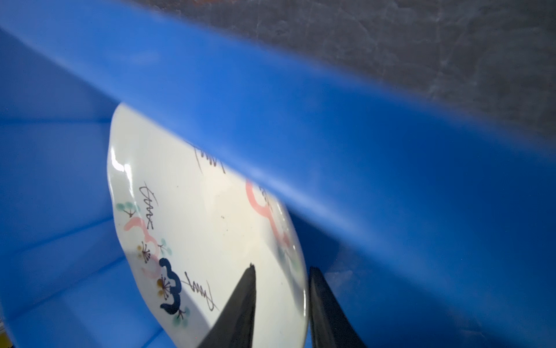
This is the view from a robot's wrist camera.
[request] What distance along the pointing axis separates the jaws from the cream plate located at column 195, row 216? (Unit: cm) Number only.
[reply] 5.6
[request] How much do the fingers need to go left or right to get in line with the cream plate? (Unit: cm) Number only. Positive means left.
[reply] +6.3
